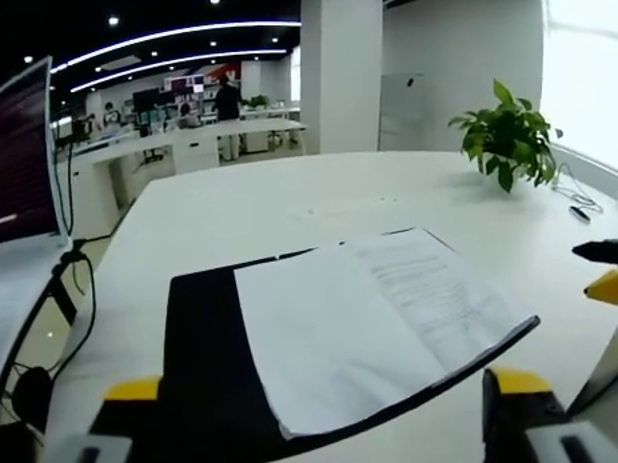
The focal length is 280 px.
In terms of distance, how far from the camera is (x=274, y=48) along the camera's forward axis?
19.206 feet

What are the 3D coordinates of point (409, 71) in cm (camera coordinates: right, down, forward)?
(124.3, -208.9, 302.9)

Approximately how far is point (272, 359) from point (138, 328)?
0.201 metres

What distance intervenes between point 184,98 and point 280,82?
3.030m

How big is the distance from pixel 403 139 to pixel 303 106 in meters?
1.374

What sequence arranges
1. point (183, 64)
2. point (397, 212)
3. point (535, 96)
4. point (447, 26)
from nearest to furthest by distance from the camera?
point (397, 212)
point (535, 96)
point (447, 26)
point (183, 64)

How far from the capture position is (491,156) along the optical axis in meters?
0.743

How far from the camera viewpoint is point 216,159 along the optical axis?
2223 millimetres

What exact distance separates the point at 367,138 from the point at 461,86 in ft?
4.045

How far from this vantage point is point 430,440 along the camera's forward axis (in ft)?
0.602

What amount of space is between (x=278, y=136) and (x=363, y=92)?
2472mm

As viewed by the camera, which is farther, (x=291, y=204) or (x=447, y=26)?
(x=447, y=26)

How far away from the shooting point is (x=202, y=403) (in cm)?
23.0

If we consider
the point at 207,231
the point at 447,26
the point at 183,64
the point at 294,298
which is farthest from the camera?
the point at 183,64

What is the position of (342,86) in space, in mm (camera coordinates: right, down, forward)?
(323, -1518, 2629)

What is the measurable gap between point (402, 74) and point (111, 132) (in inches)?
206.02

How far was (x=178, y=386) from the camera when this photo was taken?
0.806 feet

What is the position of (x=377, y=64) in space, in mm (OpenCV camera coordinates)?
(707, -1838, 2618)

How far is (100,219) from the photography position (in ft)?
6.633

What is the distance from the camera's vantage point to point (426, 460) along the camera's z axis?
0.166 m

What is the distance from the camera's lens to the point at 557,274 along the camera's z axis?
379 mm

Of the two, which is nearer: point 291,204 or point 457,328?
point 457,328

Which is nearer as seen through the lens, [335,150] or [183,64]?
[335,150]
